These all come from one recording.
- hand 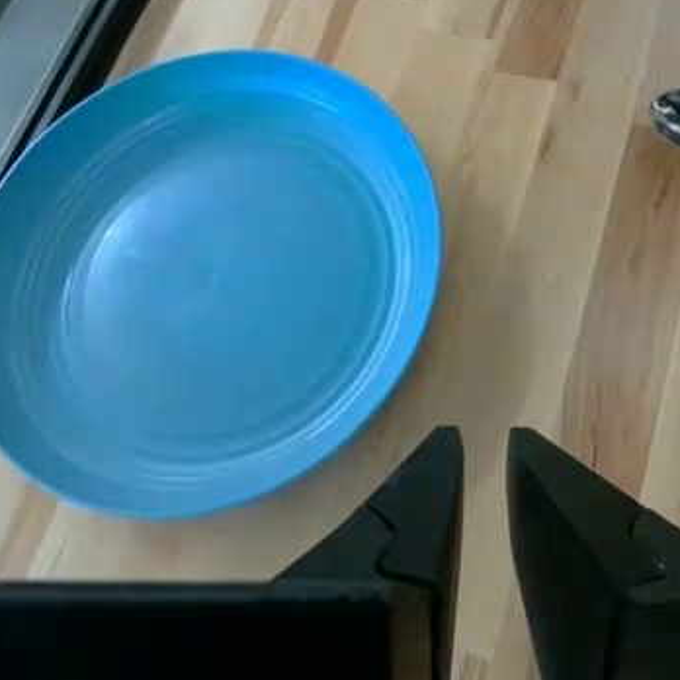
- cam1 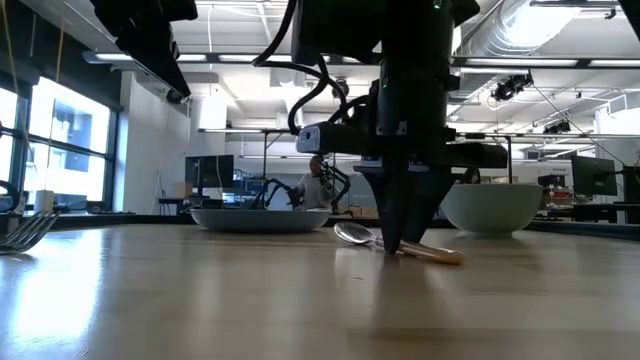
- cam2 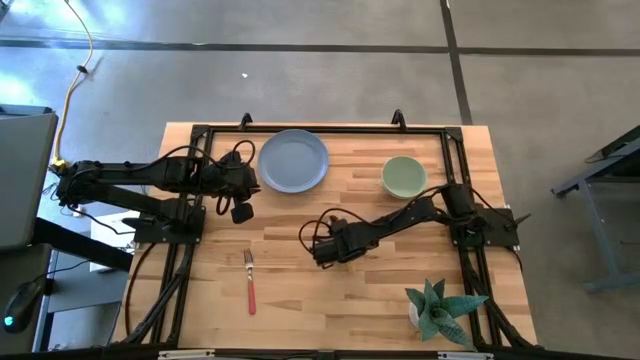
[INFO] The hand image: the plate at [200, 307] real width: 24.5 centimetres.
